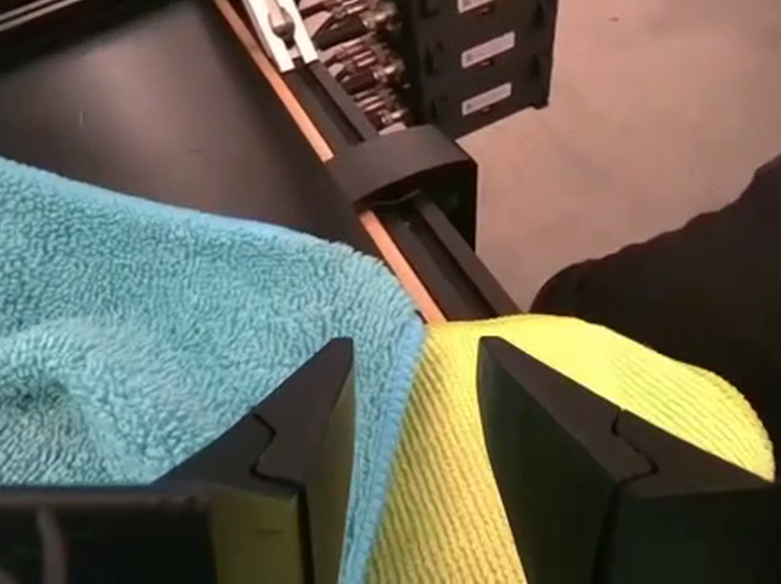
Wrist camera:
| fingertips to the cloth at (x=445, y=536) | 0.042 m |
